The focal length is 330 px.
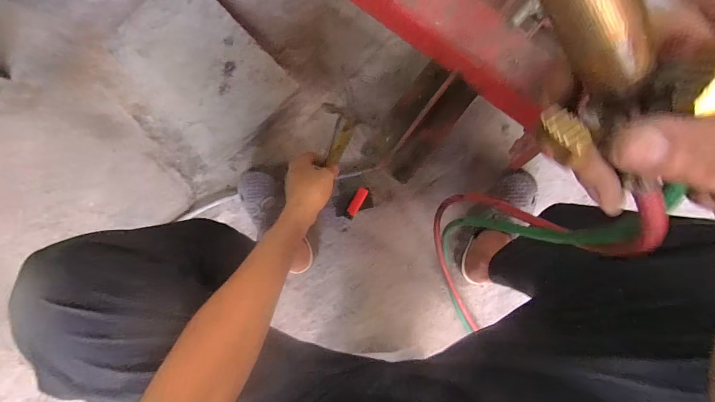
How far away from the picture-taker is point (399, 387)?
0.371m

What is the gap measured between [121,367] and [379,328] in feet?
1.726

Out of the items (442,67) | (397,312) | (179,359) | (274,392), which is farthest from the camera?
(397,312)

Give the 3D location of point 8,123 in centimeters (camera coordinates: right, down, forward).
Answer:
(-87.0, -19.3, 81.0)

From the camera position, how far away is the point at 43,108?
824 millimetres

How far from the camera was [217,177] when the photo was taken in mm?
779

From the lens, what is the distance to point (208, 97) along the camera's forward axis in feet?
2.516

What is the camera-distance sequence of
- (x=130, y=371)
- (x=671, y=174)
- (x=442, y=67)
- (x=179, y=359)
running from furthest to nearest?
(x=442, y=67)
(x=130, y=371)
(x=179, y=359)
(x=671, y=174)

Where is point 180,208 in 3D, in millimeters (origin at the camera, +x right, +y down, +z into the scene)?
(-420, 18, 772)

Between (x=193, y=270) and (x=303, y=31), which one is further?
(x=303, y=31)

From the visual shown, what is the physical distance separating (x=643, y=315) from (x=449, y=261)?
44.9 centimetres

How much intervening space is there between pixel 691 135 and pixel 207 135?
814mm

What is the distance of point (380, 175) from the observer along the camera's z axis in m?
0.755

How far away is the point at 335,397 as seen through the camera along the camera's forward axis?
381 mm

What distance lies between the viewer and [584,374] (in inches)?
13.27

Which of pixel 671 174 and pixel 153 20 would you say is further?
pixel 153 20

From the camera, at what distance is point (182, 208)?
2.537 feet

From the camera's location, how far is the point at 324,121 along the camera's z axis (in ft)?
2.567

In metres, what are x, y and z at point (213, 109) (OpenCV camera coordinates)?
(-0.340, -0.215, 0.768)

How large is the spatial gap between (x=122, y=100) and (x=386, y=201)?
707 millimetres

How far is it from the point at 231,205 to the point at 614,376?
73.3 centimetres

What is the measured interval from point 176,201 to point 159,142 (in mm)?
165
